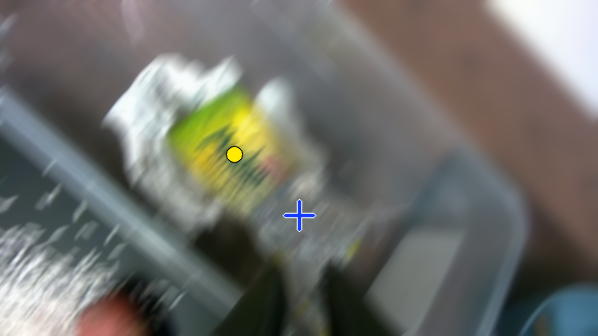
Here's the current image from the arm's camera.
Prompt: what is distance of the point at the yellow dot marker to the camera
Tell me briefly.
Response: Approximately 181 millimetres.

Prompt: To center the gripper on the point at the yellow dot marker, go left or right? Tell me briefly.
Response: Going by the photo, left.

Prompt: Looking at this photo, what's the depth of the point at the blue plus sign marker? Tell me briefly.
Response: It's about 172 millimetres away.

